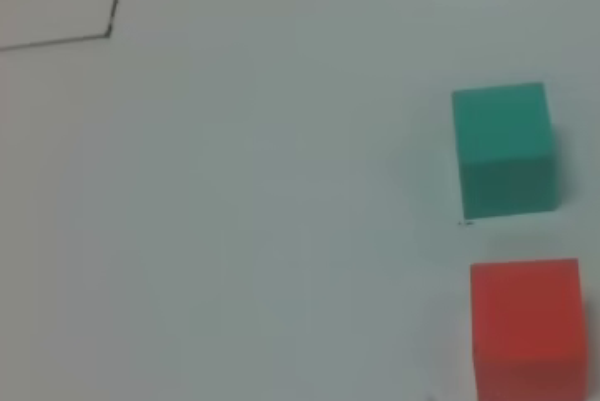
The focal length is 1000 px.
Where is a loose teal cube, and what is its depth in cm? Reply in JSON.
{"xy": [502, 148], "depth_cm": 39.4}
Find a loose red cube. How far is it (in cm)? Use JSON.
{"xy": [531, 330], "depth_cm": 34.2}
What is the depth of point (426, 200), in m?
0.428
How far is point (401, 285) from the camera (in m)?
0.403
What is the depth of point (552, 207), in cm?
41.4
